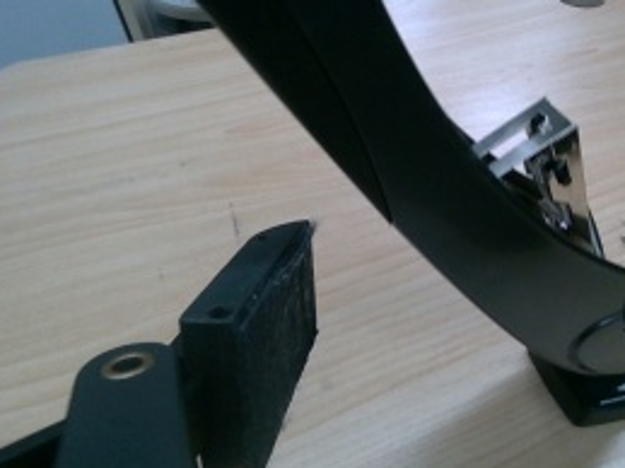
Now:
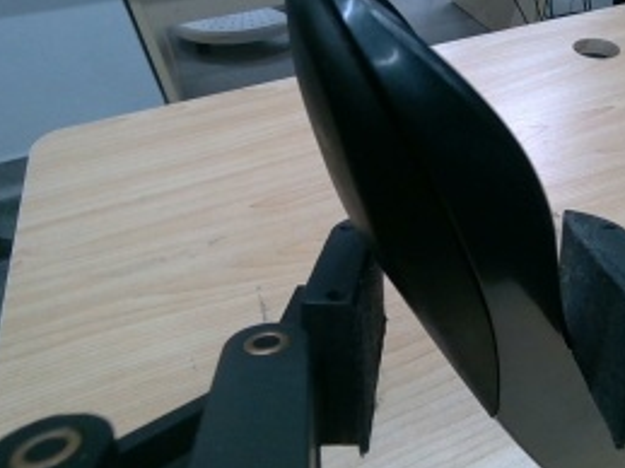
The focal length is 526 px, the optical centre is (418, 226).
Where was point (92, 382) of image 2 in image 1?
[52, 290]
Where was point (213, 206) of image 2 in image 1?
[186, 131]
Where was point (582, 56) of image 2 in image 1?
[567, 6]
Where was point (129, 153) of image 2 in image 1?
[98, 83]
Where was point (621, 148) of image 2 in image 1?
[605, 85]
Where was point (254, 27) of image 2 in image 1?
hidden
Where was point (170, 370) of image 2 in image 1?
[135, 279]
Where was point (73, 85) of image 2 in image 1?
[46, 54]
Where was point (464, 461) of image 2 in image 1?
[443, 362]
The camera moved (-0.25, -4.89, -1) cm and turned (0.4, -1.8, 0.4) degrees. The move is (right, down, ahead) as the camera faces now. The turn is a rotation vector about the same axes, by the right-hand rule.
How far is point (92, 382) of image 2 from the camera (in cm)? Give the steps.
In image 1: (52, 290)
Lens distortion: small
Corrected for the turn = (52, 290) rotated by (-0.4, 1.8, -0.4) degrees = (76, 295)
Shift in y = 295 - 382 = -87 px
Pixels from centre = 295 - 226 = 69 px
Depth = (focal length * move down - pixels from centre * move ahead) / shift = (526 * (-4.89) - 69 * (-1)) / (-87) = (-2572.14 - (-69)) / (-87) = -2503.14 / (-87) = 28.8 cm
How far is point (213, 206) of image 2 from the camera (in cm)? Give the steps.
In image 1: (186, 131)
Lens distortion: small
Corrected for the turn = (186, 131) rotated by (-0.4, 1.8, -0.4) degrees = (205, 138)
Shift in y = 138 - 206 = -68 px
Pixels from centre = 138 - 226 = -88 px
Depth = (focal length * move down - pixels from centre * move ahead) / shift = (526 * (-4.89) - (-88) * (-1)) / (-68) = (-2572.14 - 88) / (-68) = -2660.14 / (-68) = 39.1 cm
